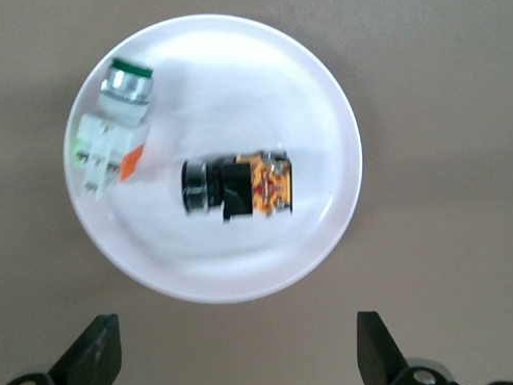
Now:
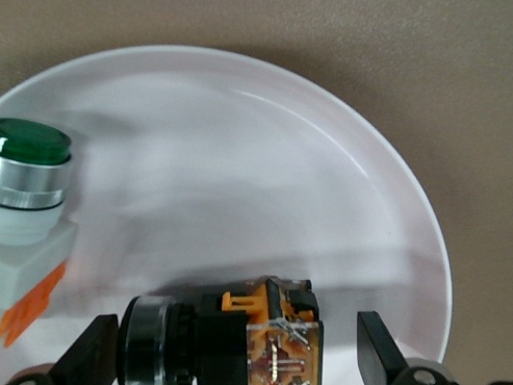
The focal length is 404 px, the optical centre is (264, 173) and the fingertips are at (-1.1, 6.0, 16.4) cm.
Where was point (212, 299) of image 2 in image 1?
[231, 158]
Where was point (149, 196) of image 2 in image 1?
[192, 103]
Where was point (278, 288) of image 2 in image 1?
[267, 153]
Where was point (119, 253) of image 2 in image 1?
[174, 140]
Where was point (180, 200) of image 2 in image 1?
[210, 105]
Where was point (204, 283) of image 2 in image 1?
[224, 154]
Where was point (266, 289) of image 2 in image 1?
[261, 154]
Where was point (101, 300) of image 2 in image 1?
[162, 170]
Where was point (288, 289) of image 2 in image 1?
[273, 153]
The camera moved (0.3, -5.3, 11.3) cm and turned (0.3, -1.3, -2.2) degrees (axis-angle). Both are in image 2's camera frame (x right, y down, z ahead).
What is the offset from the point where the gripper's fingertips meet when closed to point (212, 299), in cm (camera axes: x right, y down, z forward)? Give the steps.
Match in image 1: (231, 158)
Lens distortion: small
Corrected for the turn = (231, 158) rotated by (-0.3, 1.3, 2.2) degrees = (241, 159)
Parallax in y = 159 - 299 = -140 px
Pixels from centre = 159 - 173 = -14 px
Depth = (focal length × move down - pixels from centre × move ahead) / parallax = (404 × (-5.3) - (-14) × 11.3) / (-140) = (-2141.2 - (-158.2)) / (-140) = -1983 / (-140) = 14.2 cm
Right of the camera = (x - centre x) × depth / focal length = (212 - 264) × 14.2 / 404 = -1.8 cm
Down from the camera = (y - centre y) × depth / focal length = (299 - 173) × 14.2 / 404 = 4.4 cm
Offset = (right, down, depth) - fingertips = (-1.8, 4.4, 14.2) - (-1.1, 6.0, 16.4) = (-0.7, -1.6, -2.2) cm
If I closed now, would that point be between the fingertips? no
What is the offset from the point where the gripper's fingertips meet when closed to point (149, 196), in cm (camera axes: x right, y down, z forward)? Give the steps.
Match in image 1: (192, 103)
Lens distortion: small
Corrected for the turn = (192, 103) rotated by (-0.3, 1.3, 2.2) degrees = (204, 103)
Parallax in y = 103 - 196 = -93 px
Pixels from centre = 103 - 173 = -70 px
Depth = (focal length × move down - pixels from centre × move ahead) / parallax = (404 × (-5.3) - (-70) × 11.3) / (-93) = (-2141.2 - (-791)) / (-93) = -1350.2 / (-93) = 14.5 cm
Right of the camera = (x - centre x) × depth / focal length = (149 - 264) × 14.5 / 404 = -4.1 cm
Down from the camera = (y - centre y) × depth / focal length = (196 - 173) × 14.5 / 404 = 0.8 cm
Offset = (right, down, depth) - fingertips = (-4.1, 0.8, 14.5) - (-1.1, 6.0, 16.4) = (-3.0, -5.2, -1.9) cm
If I closed now, would that point be between the fingertips? no
